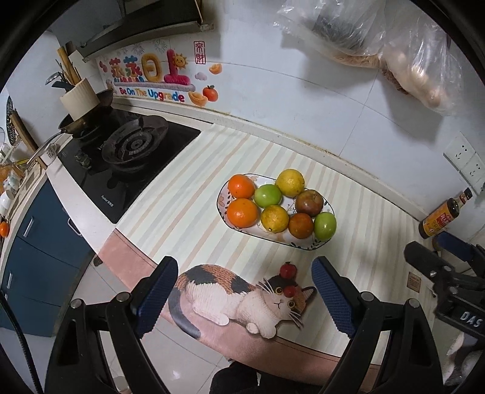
If a laser pointer's dot moved from the black gas stove seen at [133, 151] to the yellow lemon seen at [290, 182] on a screen displaying this picture, would it travel left or right? -> right
If the black gas stove seen at [133, 151] were spun around to face directly away from the yellow lemon seen at [290, 182], which side of the picture would it be facing, right or left? -> left
